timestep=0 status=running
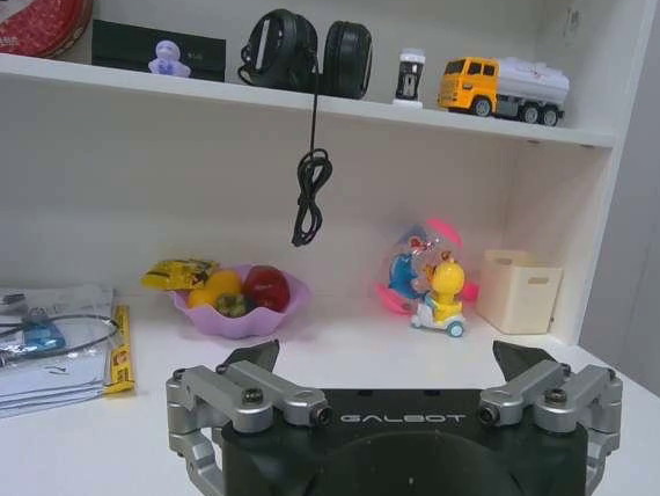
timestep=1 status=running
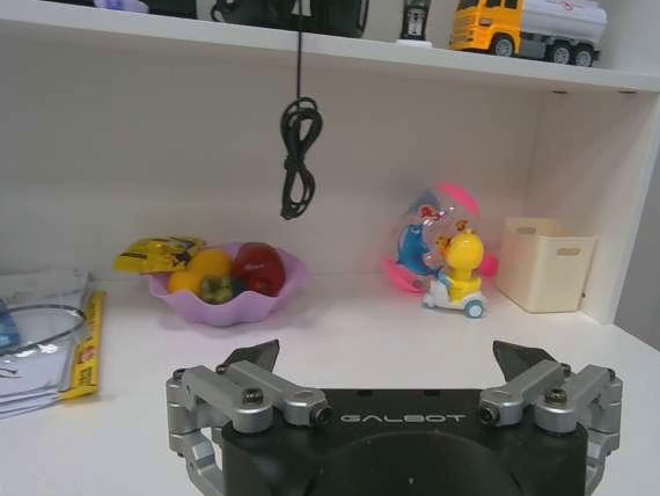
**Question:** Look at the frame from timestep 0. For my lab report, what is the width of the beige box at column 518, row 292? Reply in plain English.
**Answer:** Close to 125 millimeters.

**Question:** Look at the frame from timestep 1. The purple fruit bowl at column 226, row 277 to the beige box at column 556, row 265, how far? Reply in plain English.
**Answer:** Best guess: 458 millimeters.

